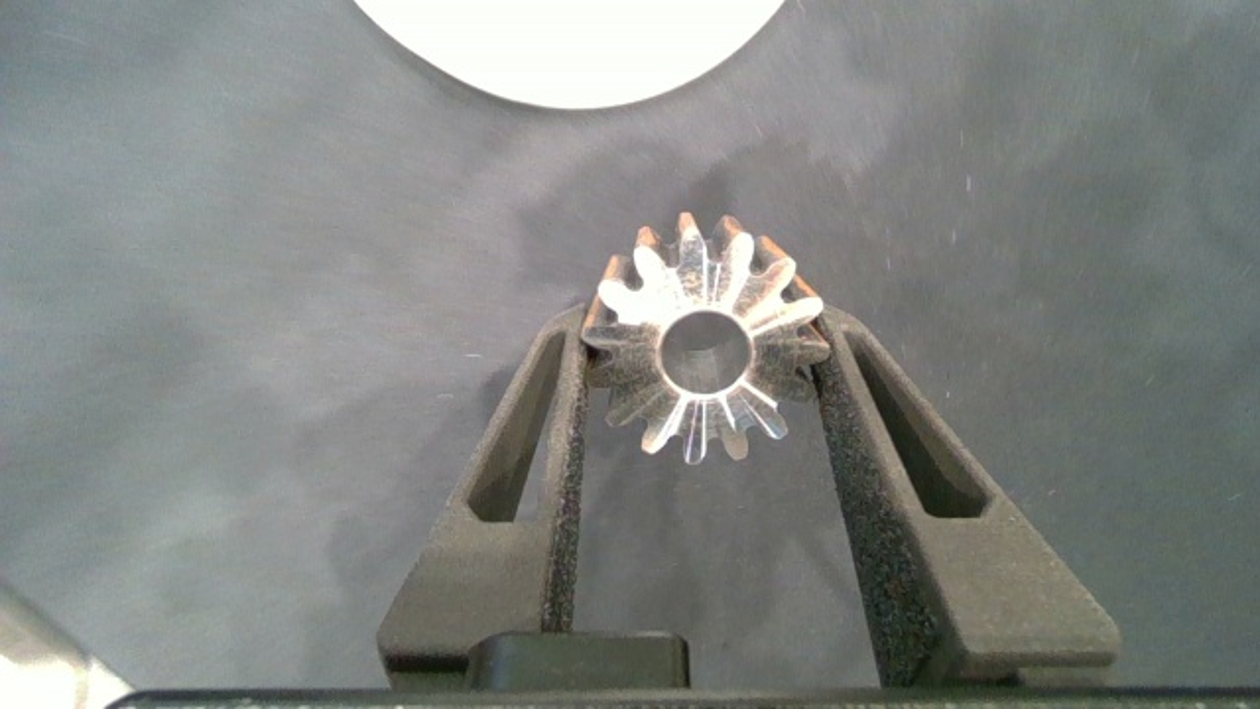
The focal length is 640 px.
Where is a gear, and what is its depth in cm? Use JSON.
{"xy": [680, 390], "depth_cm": 10.8}
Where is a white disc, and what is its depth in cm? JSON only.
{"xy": [548, 52], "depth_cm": 16.5}
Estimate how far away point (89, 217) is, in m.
0.185
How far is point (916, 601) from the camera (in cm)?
7.3
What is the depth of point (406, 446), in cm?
19.7
